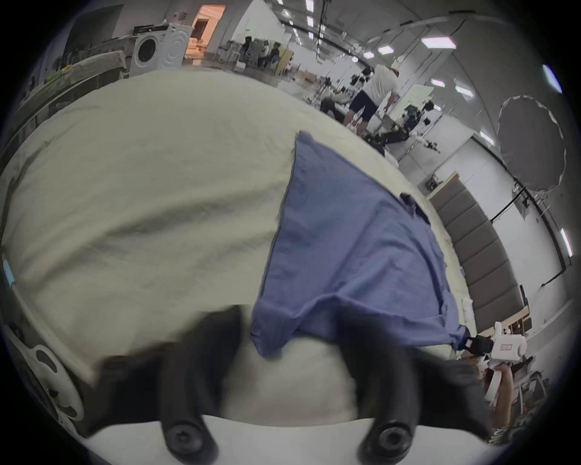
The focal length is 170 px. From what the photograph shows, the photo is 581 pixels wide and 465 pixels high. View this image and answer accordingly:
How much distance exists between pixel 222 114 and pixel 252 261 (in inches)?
12.58

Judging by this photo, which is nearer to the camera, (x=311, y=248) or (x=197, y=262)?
(x=197, y=262)

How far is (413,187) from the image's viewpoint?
1.005 meters

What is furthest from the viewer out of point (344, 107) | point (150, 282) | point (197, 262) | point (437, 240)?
point (344, 107)

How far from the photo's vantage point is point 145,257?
106 mm

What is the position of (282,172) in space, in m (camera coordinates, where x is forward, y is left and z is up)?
(0.254, 0.013, 0.093)

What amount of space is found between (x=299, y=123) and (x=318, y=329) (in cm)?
52.9

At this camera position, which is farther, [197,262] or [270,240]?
[270,240]

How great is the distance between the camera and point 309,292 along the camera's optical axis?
0.164 metres

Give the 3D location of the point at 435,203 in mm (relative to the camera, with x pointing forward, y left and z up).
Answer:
(1070, -1189, 247)

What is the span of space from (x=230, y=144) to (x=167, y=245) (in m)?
0.186

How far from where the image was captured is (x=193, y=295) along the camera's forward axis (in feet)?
0.379

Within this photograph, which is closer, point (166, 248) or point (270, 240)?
point (166, 248)

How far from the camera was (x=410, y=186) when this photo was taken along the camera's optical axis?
93.0 centimetres

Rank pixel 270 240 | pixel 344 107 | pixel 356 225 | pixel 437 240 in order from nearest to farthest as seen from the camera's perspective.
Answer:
pixel 270 240 → pixel 356 225 → pixel 437 240 → pixel 344 107

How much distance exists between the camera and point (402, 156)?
113.80 inches

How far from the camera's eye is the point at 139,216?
0.379 ft

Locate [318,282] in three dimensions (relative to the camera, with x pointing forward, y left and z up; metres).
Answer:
(0.176, -0.029, -0.052)

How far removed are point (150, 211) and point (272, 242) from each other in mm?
127

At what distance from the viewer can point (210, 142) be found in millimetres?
216

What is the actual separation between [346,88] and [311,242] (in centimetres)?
428.8

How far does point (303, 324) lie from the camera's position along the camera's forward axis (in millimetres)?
143

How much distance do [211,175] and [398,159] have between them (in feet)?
13.104
